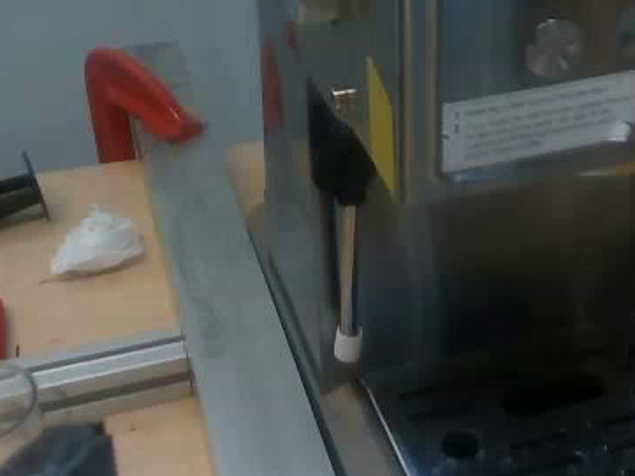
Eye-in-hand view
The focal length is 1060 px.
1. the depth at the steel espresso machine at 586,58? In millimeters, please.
Estimated at 330 millimeters.
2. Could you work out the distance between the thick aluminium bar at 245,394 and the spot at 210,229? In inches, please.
I'd say 5.9 inches.
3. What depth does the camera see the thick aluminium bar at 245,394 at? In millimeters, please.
Around 525 millimeters.
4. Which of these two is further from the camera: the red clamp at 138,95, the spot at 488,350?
The more distant is the red clamp at 138,95.
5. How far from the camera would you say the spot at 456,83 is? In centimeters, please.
About 32.3 centimeters.
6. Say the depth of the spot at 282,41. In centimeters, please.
The spot at 282,41 sits about 49.8 centimeters away.
